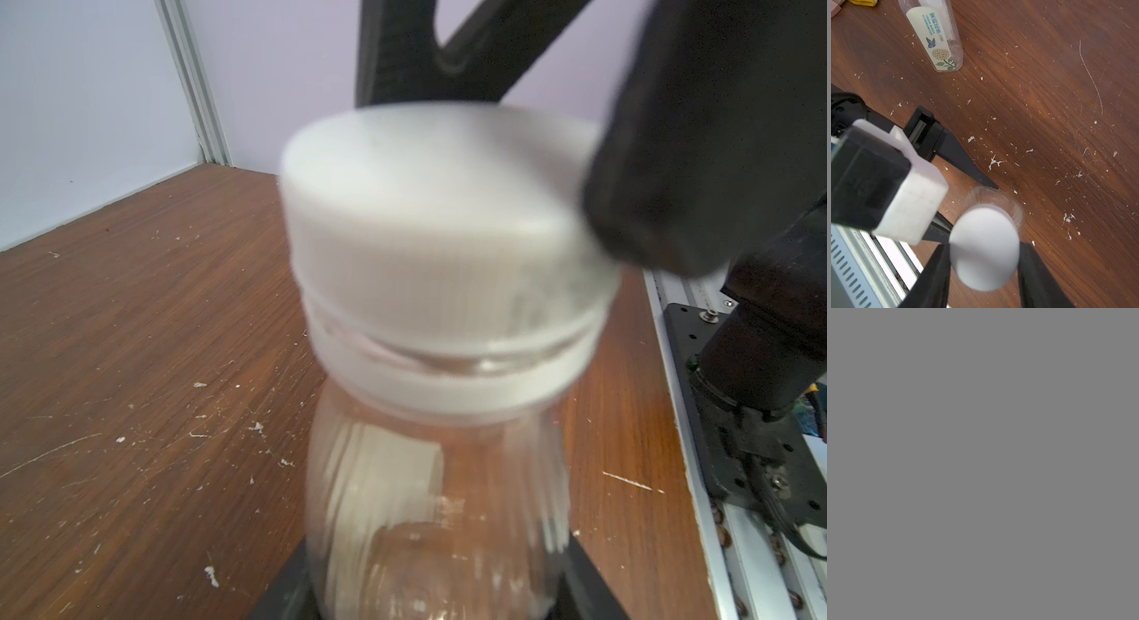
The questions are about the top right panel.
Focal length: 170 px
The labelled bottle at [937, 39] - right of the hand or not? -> Nope.
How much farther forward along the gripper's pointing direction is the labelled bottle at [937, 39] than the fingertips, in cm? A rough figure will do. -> 25 cm.
